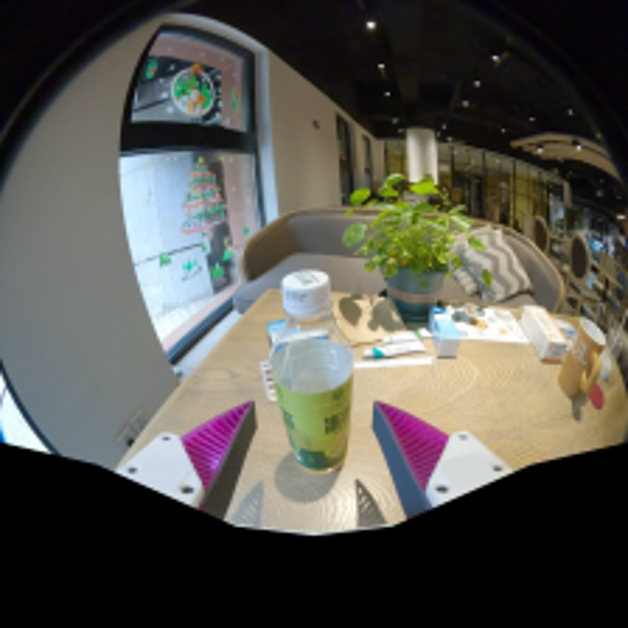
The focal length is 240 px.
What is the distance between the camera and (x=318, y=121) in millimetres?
2137

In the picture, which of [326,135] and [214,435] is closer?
[214,435]

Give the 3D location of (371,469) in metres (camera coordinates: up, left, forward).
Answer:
(-0.179, -0.064, 0.232)

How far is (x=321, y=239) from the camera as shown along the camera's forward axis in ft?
4.935

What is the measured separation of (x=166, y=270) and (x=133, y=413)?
640 millimetres

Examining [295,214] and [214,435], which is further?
[295,214]

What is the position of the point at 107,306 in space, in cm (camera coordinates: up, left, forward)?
(1.6, 60.7, 51.7)

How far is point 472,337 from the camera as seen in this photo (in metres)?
0.426

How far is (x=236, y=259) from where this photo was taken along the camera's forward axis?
1.495m

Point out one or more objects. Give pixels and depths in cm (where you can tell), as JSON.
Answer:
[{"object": "pale round table", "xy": [478, 393], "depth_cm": 30.2}, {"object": "leafy potted plant", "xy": [413, 234], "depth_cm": 41.6}, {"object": "white-lidded cup", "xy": [304, 295], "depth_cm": 14.4}, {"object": "clear bottle", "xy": [315, 399]}]

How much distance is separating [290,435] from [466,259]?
127.2cm

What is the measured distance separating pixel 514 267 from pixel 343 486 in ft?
4.509

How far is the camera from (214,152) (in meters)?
1.078

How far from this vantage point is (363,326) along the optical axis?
18.30 inches

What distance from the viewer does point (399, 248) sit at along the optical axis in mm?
430

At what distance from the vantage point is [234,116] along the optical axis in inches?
44.27

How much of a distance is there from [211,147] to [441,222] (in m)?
1.256

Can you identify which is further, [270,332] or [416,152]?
[416,152]
